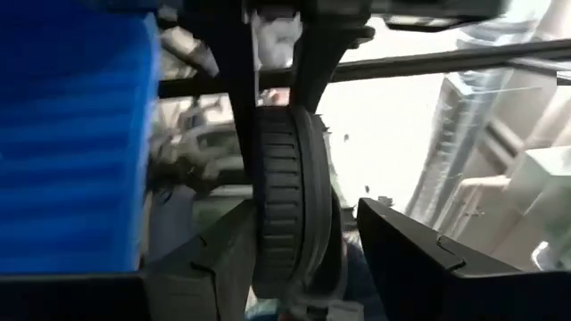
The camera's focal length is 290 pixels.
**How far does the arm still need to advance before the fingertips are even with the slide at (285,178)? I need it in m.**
0.009

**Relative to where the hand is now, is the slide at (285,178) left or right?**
left

